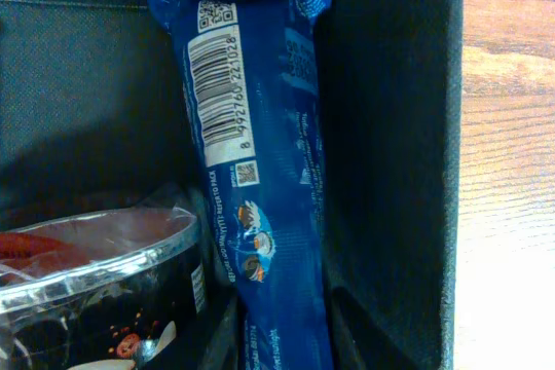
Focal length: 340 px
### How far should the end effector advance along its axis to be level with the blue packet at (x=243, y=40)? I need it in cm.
approx. 2.3 centimeters

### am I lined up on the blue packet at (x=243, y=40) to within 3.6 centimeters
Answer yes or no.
no

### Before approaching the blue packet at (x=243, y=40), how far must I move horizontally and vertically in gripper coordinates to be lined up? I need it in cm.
left: 0.9 centimeters, up: 6.8 centimeters

